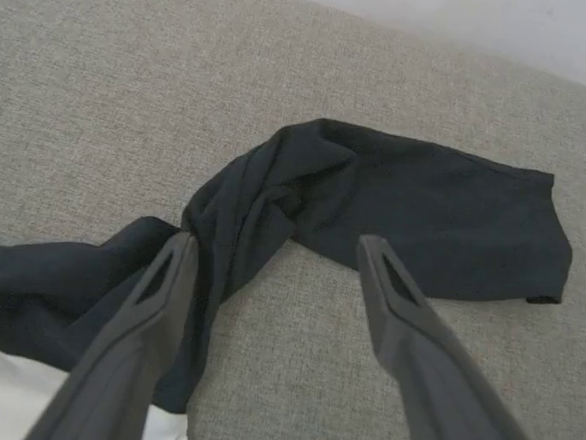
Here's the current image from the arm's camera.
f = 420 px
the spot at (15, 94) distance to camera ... 23 cm.
